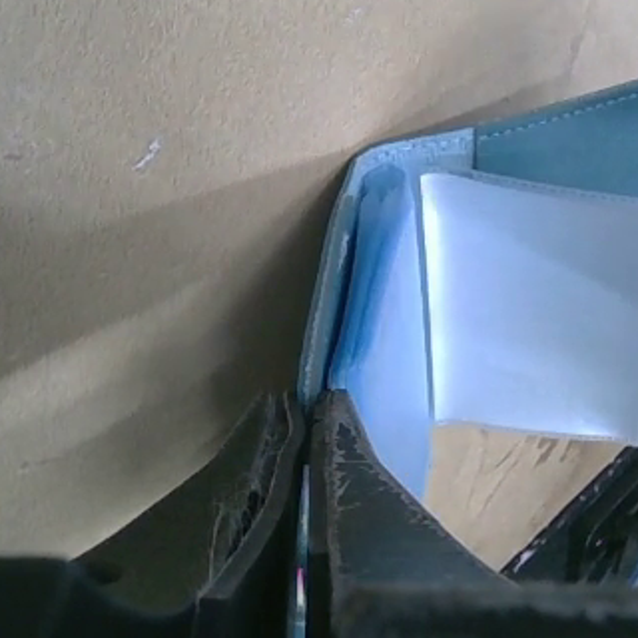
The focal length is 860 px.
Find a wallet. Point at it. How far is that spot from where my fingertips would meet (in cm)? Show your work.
Where the fingertips would meet: at (308, 410), depth ≈ 14.8 cm
Wallet: at (501, 242), depth ≈ 19.0 cm
Ahead = object depth − fingertip depth = 19.0 − 14.8 = 4.2 cm
Right of the fingertips ≈ 4.0 cm
Down from the fingertips ≈ -3.0 cm
Total distance = √(ahead² + right² + down²) = √(4.2² + 4.0² + (-3.0)²) = 6.5 cm
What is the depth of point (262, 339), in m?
0.193
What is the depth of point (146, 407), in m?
0.173
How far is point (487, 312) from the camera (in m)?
0.193
